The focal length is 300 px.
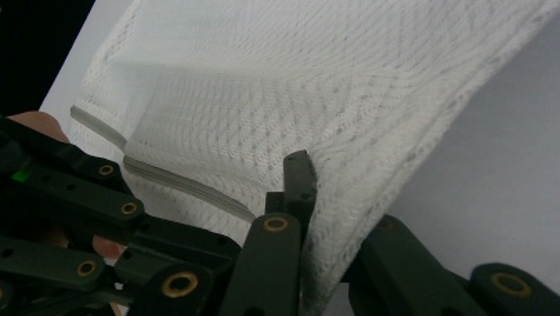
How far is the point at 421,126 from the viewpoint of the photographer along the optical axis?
83 mm

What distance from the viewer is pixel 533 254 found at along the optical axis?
9.3 centimetres

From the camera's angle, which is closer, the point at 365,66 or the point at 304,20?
the point at 365,66

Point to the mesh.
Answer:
(268, 82)

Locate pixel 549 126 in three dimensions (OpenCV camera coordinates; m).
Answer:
(0.090, -0.011, 0.099)

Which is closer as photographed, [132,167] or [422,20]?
[422,20]

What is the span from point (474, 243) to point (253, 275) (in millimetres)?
85

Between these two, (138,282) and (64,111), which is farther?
(64,111)

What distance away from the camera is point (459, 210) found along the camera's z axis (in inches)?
4.15

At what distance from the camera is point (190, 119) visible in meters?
0.20

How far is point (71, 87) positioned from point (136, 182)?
0.25 meters

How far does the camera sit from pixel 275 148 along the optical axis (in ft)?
0.50

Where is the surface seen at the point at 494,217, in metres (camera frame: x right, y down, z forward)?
(0.072, 0.020, 0.100)

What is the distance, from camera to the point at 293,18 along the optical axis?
18.6 cm

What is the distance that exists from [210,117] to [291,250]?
5.52 inches

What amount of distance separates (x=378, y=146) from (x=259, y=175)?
7.6cm

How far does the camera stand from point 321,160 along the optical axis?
0.352ft

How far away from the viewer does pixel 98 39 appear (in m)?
0.36
